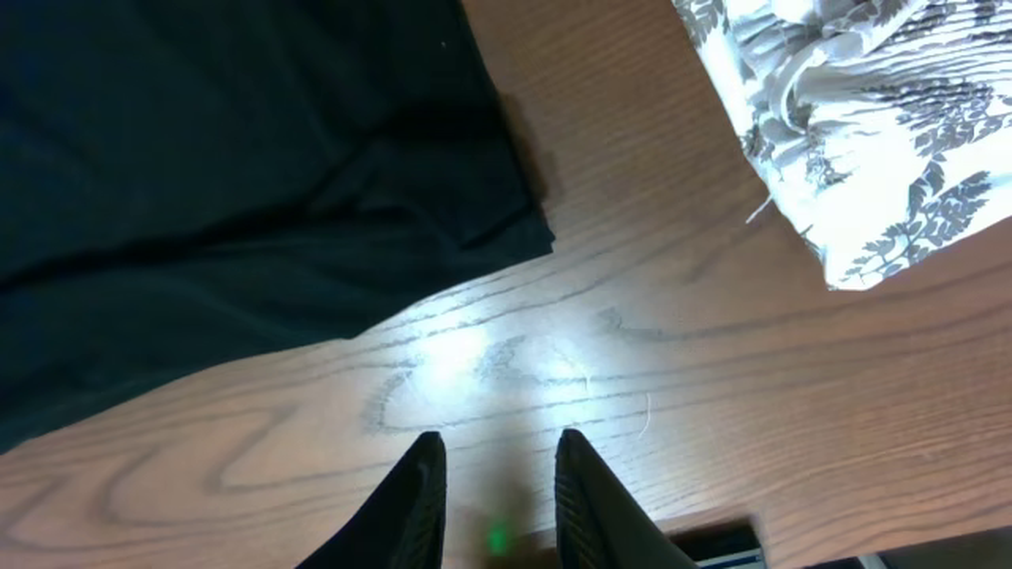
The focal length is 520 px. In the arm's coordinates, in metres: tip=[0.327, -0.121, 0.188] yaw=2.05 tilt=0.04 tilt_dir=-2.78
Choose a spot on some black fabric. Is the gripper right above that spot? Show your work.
Black fabric: pixel (264, 184)
Spot straight below the gripper: (501, 208)
Error right in the image ~ -0.129 m
Error up in the image ~ 0.012 m
Image right, in the arm's axes = (cos(yaw), sin(yaw)) = (cos(2.05), sin(2.05)) = (-0.461, 0.887)
Image up, in the arm's axes = (-sin(yaw), cos(yaw)) = (-0.887, -0.461)
Move = error right * image right + error up * image up = -0.129 * (-0.461, 0.887) + 0.012 * (-0.887, -0.461) = (0.049, -0.120) m
Target = tip + move = (0.327, -0.121) + (0.049, -0.120) = (0.376, -0.241) m
Length of the move = sqrt(0.049**2 + (-0.120)**2) = 0.130 m
Lined up (within 0.02 m)? 0.130 >= 0.02, so no
